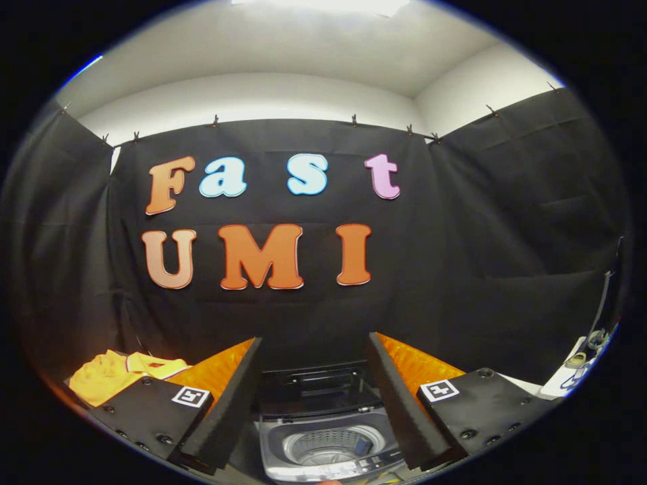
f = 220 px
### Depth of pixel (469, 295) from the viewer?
roughly 984 millimeters

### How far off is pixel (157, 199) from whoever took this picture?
roughly 866 millimeters

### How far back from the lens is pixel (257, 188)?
roughly 988 millimeters

